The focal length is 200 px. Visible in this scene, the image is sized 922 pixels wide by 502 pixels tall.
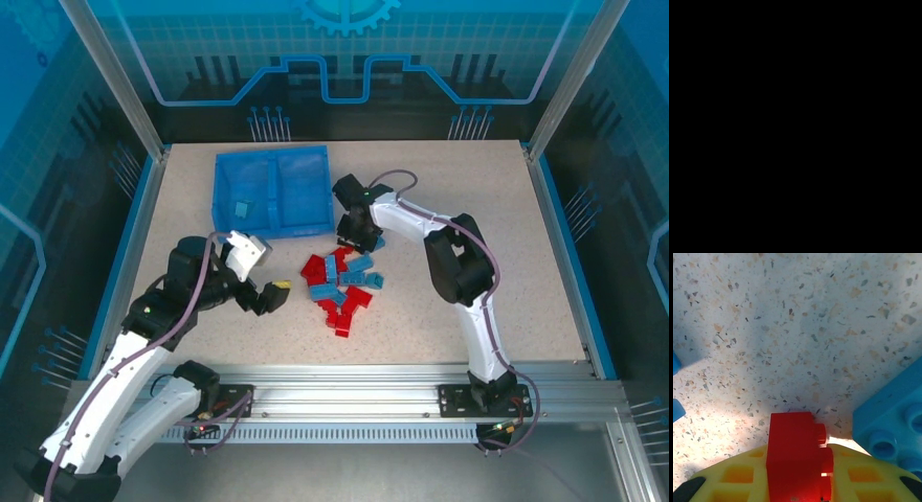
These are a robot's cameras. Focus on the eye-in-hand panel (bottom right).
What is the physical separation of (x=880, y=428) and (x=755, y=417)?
0.211 ft

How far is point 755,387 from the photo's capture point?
102 mm

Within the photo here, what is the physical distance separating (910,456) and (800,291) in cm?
7.4

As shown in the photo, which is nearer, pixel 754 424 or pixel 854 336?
pixel 854 336

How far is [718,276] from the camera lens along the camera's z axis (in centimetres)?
8.6

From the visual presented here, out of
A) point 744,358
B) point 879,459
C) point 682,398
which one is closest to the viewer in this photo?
point 879,459

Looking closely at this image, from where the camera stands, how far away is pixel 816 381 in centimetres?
9.2

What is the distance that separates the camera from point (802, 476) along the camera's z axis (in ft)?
0.235

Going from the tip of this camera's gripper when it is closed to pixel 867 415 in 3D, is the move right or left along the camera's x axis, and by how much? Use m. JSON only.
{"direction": "right", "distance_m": 0.026}

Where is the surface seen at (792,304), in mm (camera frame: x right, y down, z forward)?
(-2, -30, 83)

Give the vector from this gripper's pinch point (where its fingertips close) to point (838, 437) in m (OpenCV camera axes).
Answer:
(0.019, -0.005, 0.008)

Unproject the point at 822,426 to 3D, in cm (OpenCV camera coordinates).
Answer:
(1.2, 2.3, 9.5)

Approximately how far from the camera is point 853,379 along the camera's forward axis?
8.8 centimetres

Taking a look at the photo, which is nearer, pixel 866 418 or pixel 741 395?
pixel 866 418

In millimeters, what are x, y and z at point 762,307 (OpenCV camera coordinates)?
(-15, -30, 86)

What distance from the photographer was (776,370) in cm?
9.5

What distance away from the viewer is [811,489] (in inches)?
2.91

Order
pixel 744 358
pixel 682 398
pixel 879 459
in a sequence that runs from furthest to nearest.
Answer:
pixel 682 398
pixel 744 358
pixel 879 459

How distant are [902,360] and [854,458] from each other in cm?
4.2

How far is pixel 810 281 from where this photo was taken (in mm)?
78

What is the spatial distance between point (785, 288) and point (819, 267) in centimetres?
1.5

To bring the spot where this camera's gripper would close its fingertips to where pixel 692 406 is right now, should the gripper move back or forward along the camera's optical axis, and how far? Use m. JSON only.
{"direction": "forward", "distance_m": 0.026}

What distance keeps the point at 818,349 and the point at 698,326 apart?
2.33 inches

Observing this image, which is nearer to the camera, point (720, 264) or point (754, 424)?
point (720, 264)

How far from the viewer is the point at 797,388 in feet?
0.315

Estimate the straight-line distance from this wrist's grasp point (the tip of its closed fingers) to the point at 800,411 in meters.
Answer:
0.020

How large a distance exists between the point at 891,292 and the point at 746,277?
0.185 ft
